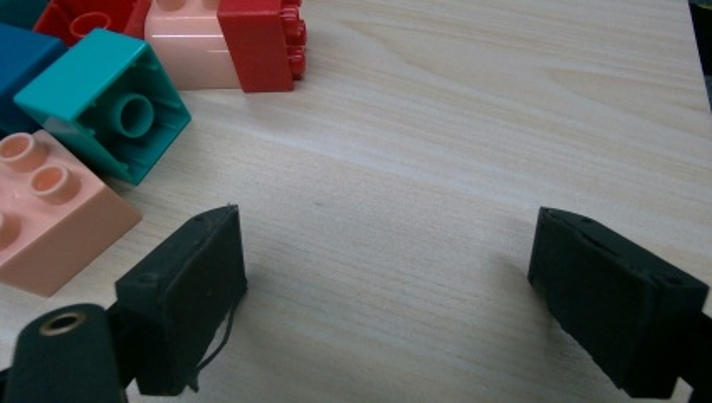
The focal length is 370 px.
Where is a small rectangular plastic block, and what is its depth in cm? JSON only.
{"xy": [103, 99], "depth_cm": 10.0}
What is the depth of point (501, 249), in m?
0.11
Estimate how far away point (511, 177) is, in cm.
11.9
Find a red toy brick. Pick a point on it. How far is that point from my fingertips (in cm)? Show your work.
Where the fingertips would meet: pixel (384, 222), depth ≈ 11.2 cm
Red toy brick: pixel (262, 26), depth ≈ 11.3 cm
Forward = object depth − fingertip depth = 11.3 − 11.2 = 0.1 cm
Right of the fingertips ≈ -3.8 cm
Down from the fingertips ≈ -6.1 cm
Straight-line distance = √(forward² + right² + down²) = √(0.1² + (-3.8)² + (-6.1)²) = 7.2 cm
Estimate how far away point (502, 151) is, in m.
0.12
